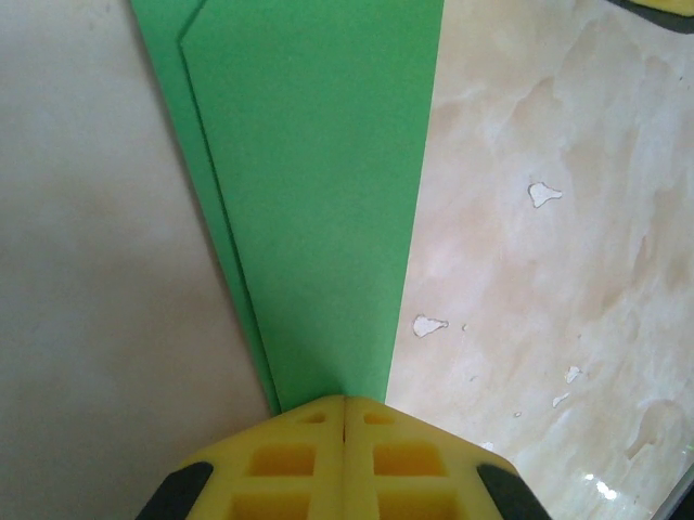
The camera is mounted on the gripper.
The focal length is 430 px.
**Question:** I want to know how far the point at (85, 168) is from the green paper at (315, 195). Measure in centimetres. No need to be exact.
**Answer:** 4 cm

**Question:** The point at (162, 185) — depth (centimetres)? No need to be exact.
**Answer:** 7 cm

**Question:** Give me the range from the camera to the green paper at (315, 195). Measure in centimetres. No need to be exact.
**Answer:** 8 cm

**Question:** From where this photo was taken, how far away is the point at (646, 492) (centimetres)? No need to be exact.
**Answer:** 23 cm

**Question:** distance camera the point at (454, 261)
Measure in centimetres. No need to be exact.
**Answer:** 11 cm

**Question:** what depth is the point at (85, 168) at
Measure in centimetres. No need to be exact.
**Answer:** 6 cm

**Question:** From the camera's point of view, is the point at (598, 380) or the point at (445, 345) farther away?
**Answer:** The point at (598, 380)

